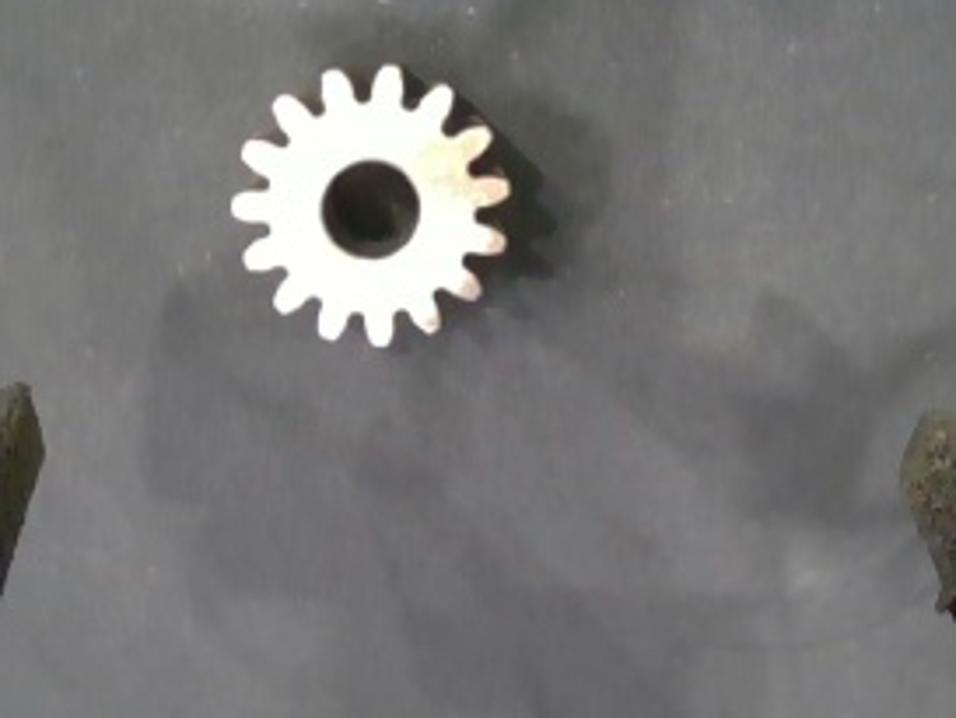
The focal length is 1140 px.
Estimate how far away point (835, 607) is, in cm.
22.3
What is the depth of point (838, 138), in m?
0.19
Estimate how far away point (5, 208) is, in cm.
19.9
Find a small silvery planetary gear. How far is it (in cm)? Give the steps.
Location: (372, 201)
Endpoints: (361, 319), (377, 74)
Apparent size = sqrt((377 - 361)**2 + (319 - 74)**2) = 246 px
Real size ~ 3.7 cm
Distance = focal length * real size / apparent size = 1140 * 3.7 / 246 = 17.1 cm
